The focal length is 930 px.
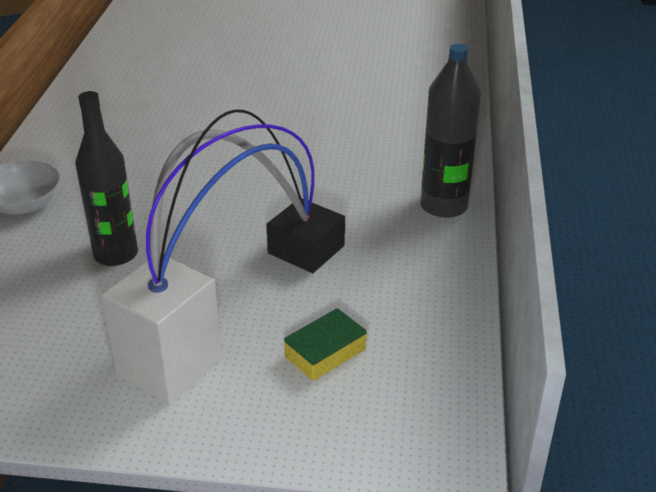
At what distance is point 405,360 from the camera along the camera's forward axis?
139.3 cm

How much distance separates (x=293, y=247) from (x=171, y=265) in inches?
10.95

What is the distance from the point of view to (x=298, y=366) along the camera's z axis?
4.502 feet

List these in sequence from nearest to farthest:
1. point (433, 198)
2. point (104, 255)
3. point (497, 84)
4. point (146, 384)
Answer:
point (146, 384)
point (104, 255)
point (433, 198)
point (497, 84)

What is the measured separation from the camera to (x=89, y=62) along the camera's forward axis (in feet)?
7.09

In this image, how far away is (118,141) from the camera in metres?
1.89

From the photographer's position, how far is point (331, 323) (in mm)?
1400

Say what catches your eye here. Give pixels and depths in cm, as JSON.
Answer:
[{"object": "bowl", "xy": [27, 185], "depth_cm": 174.5}, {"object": "bottle", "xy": [104, 189], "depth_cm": 147.6}, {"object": "sponge", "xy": [325, 343], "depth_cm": 136.5}]

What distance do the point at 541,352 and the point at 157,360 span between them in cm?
52.0

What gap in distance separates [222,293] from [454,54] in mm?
541

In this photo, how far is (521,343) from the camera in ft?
4.13

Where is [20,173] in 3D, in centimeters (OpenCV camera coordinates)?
(-57.7, -13.6, 174.7)

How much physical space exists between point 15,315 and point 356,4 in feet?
4.38

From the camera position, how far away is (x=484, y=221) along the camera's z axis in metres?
1.67

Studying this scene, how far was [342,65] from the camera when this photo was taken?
215.5cm

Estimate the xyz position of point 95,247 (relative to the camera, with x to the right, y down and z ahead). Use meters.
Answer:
(-0.387, 0.002, 1.555)

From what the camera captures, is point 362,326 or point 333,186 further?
point 333,186

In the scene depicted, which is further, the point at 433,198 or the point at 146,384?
the point at 433,198
